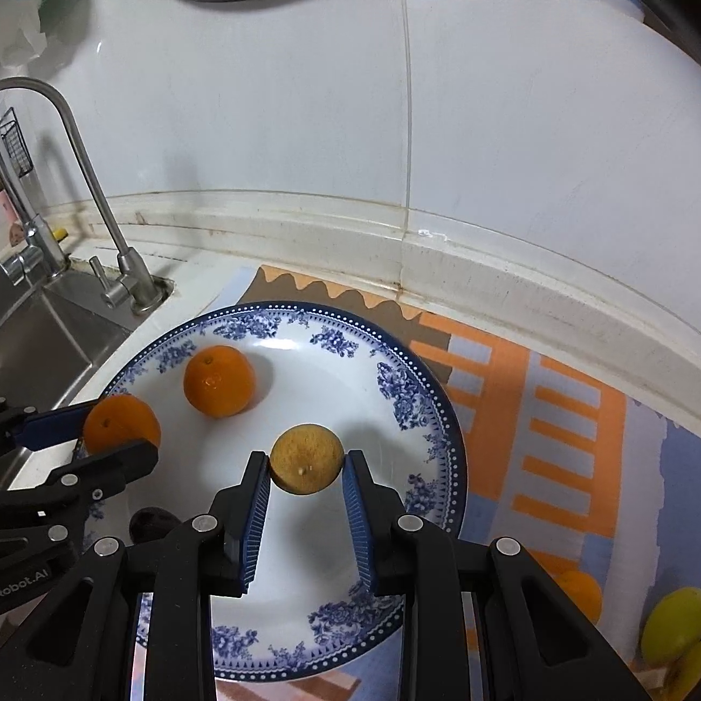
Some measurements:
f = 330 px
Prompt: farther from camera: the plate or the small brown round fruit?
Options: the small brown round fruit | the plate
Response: the plate

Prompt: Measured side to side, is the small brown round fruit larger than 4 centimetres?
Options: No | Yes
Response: No

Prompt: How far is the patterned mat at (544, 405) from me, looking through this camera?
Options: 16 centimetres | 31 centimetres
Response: 16 centimetres

